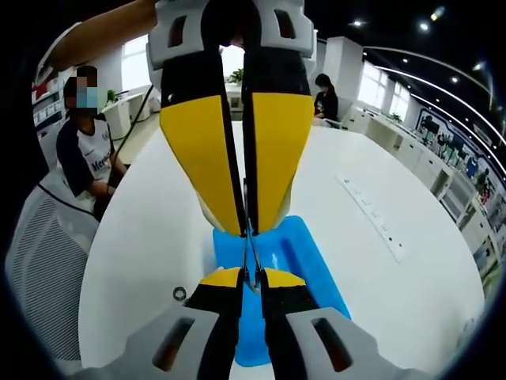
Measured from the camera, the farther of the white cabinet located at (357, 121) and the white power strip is the white cabinet.
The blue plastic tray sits 23.8 cm from the camera.
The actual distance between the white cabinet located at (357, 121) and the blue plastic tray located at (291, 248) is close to 336.1 cm.
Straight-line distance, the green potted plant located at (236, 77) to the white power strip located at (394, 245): 326.4 cm.
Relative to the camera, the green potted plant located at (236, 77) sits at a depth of 253.0 cm.
